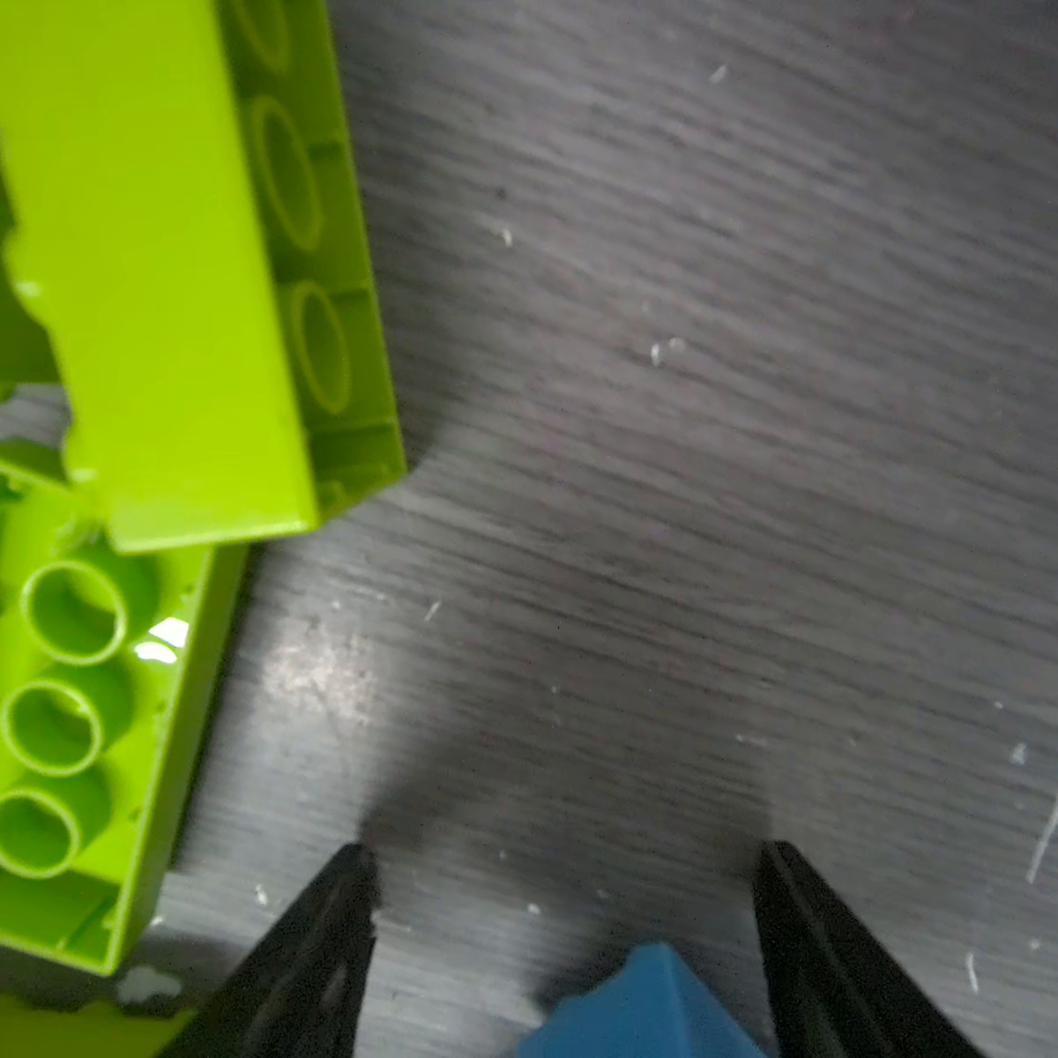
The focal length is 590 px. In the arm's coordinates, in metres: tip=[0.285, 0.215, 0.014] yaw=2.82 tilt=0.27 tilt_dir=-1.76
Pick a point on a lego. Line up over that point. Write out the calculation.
Lego: at (162, 112)
Where the gripper would land: (564, 858)
Error right in the image ≈ -0.029 m
Error up in the image ≈ 0.089 m
Image right, in the arm's axes = (cos(yaw), sin(yaw)) = (cos(2.82), sin(2.82)) = (-0.949, 0.316)
Image up, in the arm's axes = (-sin(yaw), cos(yaw)) = (-0.316, -0.949)
Move = error right × image right + error up × image up = -0.029 × (-0.949, 0.316) + 0.089 × (-0.316, -0.949) = (-0.001, -0.094) m
Goal = tip + move = (0.285, 0.215) + (-0.001, -0.094) = (0.284, 0.121) m
Distance to move = √((-0.001)² + (-0.094)²) = 0.094 m
Already lined up (within 0.02 m)? 0.094 ≥ 0.02, so no
